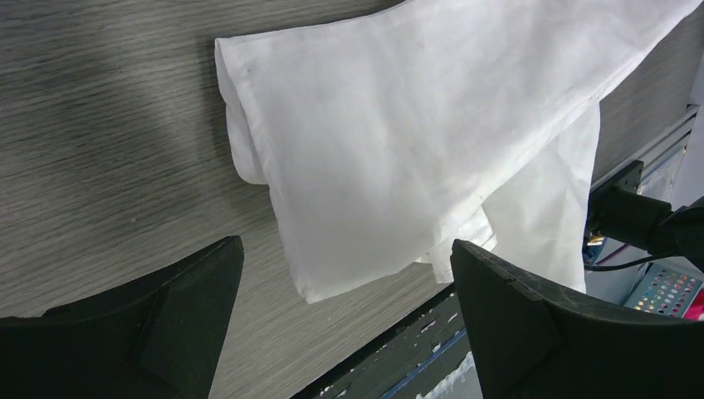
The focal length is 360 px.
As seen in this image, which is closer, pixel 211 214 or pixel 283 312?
pixel 211 214

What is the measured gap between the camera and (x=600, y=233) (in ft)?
1.544

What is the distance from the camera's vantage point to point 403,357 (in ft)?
1.041

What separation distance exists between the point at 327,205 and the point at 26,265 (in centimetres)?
12.3

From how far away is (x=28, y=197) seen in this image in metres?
0.134

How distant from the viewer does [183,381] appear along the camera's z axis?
0.096m

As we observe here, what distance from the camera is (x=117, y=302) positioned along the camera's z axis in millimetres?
79

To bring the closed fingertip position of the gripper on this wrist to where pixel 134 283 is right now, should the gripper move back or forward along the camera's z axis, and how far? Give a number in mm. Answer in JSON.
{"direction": "back", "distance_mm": 57}

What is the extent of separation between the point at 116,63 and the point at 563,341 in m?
0.167

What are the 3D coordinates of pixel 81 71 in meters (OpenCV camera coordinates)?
(-0.099, -0.047, 0.130)

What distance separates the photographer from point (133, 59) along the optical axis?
0.138 m

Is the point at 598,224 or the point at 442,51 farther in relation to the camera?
the point at 598,224

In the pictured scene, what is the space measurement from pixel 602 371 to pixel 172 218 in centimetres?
16.6

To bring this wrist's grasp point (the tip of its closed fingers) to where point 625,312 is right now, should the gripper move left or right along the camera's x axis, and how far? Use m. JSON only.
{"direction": "right", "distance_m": 0.058}

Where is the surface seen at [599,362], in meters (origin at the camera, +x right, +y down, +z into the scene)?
(0.042, 0.028, 0.061)

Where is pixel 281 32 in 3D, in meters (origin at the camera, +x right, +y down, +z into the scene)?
(-0.032, -0.077, 0.163)

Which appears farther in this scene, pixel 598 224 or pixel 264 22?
pixel 598 224

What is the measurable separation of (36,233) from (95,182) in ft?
0.092

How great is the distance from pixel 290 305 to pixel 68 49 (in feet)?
0.548

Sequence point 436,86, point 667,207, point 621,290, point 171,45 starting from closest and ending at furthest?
point 171,45 < point 436,86 < point 667,207 < point 621,290

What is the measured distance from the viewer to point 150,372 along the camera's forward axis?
0.081m

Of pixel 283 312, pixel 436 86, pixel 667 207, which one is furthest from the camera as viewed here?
pixel 667 207

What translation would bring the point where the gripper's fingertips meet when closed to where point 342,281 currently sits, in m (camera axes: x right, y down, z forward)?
(-0.001, 0.020, 0.023)

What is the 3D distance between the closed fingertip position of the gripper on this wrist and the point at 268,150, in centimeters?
5.5

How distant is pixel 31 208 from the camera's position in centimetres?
13.5

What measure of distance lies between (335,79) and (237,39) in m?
0.048

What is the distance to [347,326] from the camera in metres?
0.263
